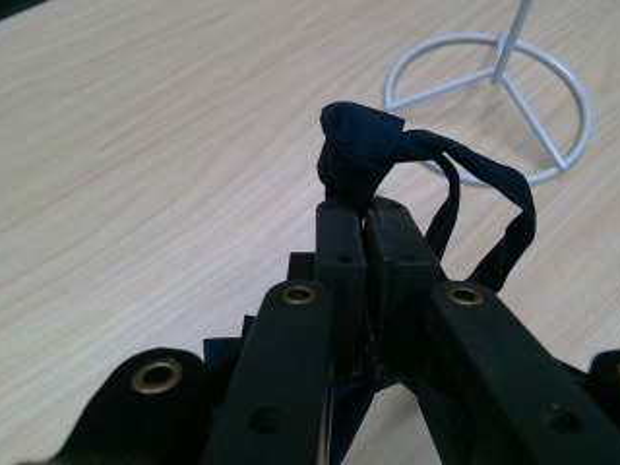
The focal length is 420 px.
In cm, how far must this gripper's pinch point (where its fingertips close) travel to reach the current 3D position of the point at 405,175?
16.2

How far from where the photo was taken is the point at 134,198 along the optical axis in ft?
0.877

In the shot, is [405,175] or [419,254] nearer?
[419,254]

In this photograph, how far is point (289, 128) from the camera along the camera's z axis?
286mm

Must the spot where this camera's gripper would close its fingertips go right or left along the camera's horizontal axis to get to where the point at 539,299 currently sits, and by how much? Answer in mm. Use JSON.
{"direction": "right", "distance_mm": 109}

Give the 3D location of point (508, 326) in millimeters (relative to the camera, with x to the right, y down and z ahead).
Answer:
(32, 15, 66)

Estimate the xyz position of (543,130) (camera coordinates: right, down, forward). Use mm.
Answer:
(145, -63, 254)

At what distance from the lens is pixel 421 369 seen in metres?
0.085

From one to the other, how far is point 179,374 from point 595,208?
10.42 inches

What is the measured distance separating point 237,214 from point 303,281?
183 mm

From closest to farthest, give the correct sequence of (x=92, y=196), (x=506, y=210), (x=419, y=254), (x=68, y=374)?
(x=419, y=254) < (x=68, y=374) < (x=506, y=210) < (x=92, y=196)

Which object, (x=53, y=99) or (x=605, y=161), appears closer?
(x=605, y=161)

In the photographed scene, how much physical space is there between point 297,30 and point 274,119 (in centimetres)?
9.4

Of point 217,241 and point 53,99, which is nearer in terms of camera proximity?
point 217,241

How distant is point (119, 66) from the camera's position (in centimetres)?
32.4

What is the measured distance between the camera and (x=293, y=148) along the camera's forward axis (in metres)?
0.278

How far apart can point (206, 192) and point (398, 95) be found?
0.149 metres

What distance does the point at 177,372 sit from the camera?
0.063 m

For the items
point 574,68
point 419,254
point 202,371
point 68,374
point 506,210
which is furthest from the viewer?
point 574,68

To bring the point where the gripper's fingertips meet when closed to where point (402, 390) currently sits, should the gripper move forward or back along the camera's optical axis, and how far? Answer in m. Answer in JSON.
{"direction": "forward", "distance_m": 0.093}

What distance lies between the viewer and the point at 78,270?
24.7cm

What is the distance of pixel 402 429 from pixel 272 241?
121 mm

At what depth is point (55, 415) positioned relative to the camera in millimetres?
211

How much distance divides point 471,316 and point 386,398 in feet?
0.494

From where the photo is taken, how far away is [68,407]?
0.696 feet

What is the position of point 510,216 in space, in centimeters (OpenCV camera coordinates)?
(11.9, -1.0, 24.4)

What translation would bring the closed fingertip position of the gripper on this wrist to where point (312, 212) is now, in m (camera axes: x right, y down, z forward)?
(-0.013, -0.014, 0.143)
